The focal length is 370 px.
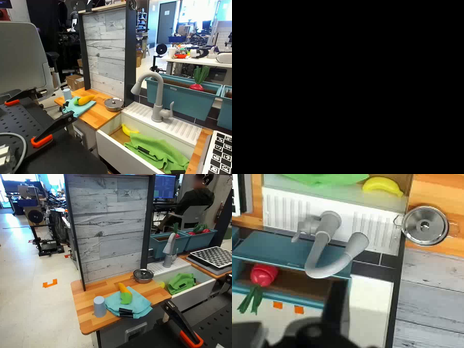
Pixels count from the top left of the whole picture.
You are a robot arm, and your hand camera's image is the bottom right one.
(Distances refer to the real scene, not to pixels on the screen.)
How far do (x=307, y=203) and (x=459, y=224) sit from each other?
35.4 centimetres

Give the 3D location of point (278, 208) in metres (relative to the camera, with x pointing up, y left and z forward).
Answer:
(0.126, 0.165, 0.919)

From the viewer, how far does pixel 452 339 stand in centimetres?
70.3

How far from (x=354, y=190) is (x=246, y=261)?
318 mm

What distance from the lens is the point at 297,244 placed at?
3.090 feet

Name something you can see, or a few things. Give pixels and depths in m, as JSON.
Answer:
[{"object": "counter", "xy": [450, 179], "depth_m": 0.753}]

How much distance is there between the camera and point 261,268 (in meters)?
0.910

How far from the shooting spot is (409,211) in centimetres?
81.4

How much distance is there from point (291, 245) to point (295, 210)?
9.0 centimetres

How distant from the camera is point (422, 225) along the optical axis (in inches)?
31.90

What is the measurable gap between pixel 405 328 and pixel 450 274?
0.191m

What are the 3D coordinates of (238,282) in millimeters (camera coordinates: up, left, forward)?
(-52, 259, 938)

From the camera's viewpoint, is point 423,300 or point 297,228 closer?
point 423,300

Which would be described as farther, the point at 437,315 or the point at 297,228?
the point at 297,228

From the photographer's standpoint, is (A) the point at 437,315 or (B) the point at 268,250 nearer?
(A) the point at 437,315

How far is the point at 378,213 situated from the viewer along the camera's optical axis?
2.810 feet

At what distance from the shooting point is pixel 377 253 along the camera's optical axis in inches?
36.45

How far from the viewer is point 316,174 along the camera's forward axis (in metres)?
0.894
